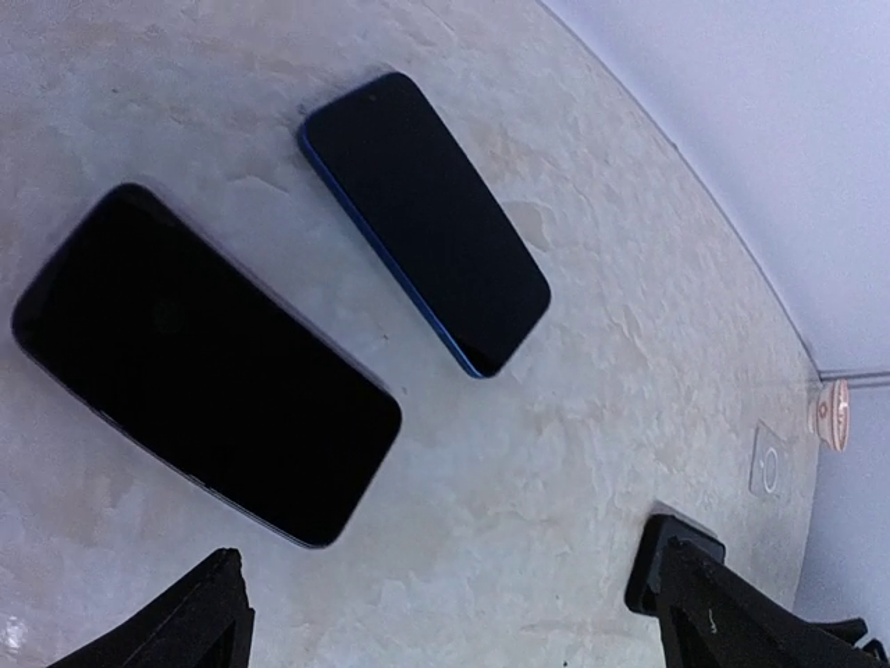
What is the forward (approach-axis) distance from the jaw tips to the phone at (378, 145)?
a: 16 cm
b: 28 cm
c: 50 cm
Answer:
a: 16 cm
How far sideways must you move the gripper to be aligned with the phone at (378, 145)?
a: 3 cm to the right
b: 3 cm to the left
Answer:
b: 3 cm to the left
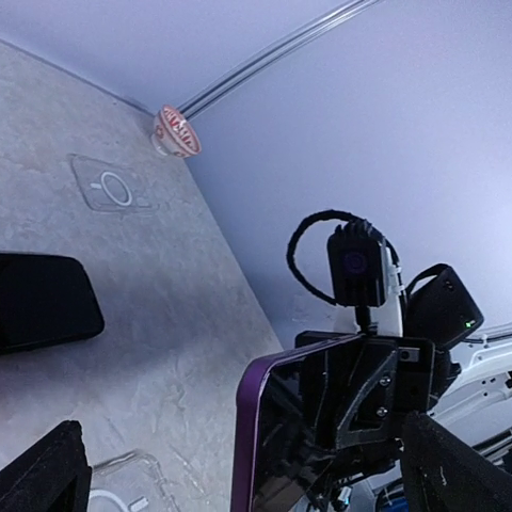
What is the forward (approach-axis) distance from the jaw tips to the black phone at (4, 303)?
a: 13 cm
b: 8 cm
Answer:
a: 13 cm
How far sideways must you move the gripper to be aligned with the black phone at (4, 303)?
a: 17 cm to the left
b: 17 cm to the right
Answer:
a: 17 cm to the left
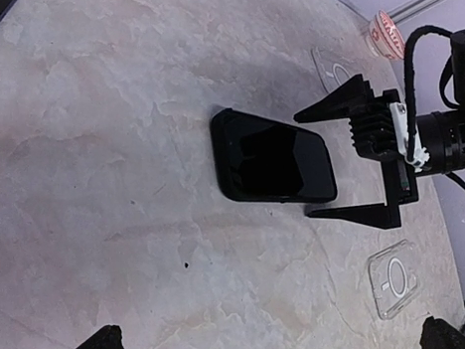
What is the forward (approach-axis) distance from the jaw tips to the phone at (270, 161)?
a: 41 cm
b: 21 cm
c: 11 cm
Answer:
b: 21 cm
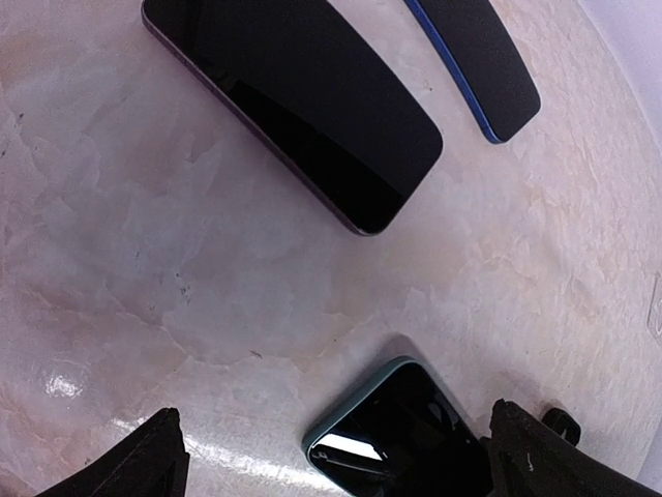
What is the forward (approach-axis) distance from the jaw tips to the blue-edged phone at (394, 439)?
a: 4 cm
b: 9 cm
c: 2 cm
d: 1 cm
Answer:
a: 4 cm
